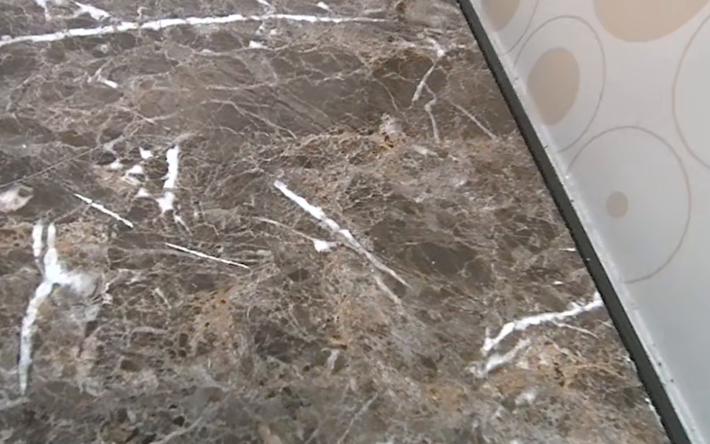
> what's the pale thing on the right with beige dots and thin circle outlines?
a pale surface with a circle pattern
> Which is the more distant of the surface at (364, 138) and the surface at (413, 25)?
the surface at (413, 25)
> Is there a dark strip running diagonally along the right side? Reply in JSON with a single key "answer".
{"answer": "yes"}
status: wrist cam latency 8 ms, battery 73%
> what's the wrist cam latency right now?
The wrist cam latency is 8 ms.
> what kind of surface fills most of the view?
brown marble-look surface with white veins
